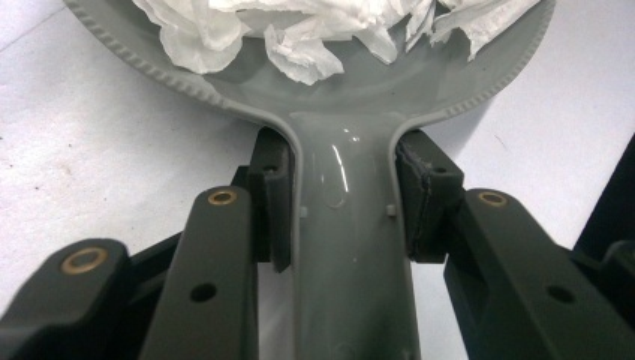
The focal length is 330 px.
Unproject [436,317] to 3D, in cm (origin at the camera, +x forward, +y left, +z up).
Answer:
(11.3, -4.2, -4.8)

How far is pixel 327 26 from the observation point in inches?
4.42

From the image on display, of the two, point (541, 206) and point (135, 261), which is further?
point (541, 206)

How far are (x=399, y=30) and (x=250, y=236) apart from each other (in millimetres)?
96

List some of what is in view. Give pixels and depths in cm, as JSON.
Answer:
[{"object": "glossy grey handle", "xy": [348, 248], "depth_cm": 8.4}]

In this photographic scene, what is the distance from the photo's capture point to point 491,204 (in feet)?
0.24

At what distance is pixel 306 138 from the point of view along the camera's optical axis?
98 mm

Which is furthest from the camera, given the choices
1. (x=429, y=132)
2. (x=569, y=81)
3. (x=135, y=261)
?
(x=569, y=81)

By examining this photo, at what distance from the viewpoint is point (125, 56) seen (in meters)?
0.09

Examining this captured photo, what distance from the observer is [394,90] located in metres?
0.11

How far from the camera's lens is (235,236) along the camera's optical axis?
64 mm

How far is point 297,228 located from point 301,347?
0.093ft

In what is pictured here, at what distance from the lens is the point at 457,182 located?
0.08m

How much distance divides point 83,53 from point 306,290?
0.10m

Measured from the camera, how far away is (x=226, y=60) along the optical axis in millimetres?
103

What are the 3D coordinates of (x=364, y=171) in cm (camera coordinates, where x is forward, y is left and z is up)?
(9.3, -1.3, 0.2)

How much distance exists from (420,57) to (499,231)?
3.02 inches
